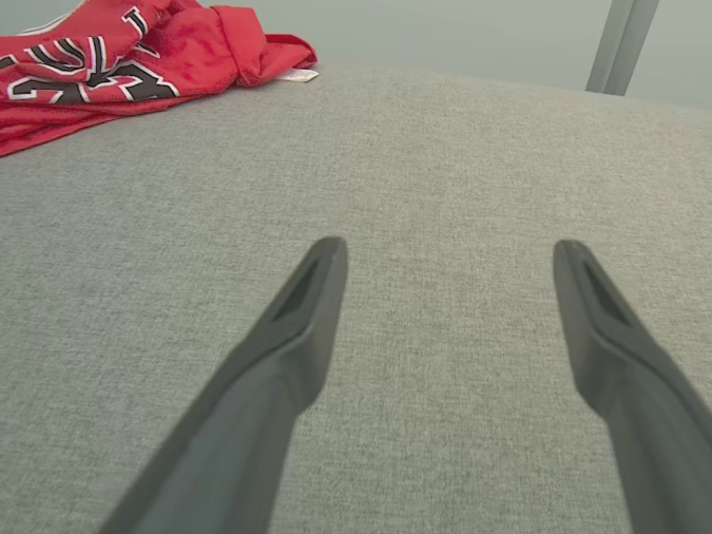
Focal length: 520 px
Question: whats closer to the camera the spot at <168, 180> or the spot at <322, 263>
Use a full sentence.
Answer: Depth-wise, of the spot at <168, 180> and the spot at <322, 263>, the nearer is the spot at <322, 263>.

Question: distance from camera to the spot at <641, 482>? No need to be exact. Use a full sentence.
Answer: Seen from the camera, the spot at <641, 482> lies at a depth of 6 centimetres.

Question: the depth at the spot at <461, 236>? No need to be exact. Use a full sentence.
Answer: Seen from the camera, the spot at <461, 236> lies at a depth of 27 centimetres.

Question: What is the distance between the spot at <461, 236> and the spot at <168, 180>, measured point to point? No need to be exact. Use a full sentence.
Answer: Going straight from the spot at <461, 236> to the spot at <168, 180> covers 17 centimetres.

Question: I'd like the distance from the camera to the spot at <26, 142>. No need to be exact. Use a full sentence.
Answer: Measured from the camera, the spot at <26, 142> is 33 centimetres away.

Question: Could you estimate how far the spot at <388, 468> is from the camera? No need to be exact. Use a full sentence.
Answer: Seen from the camera, the spot at <388, 468> lies at a depth of 19 centimetres.

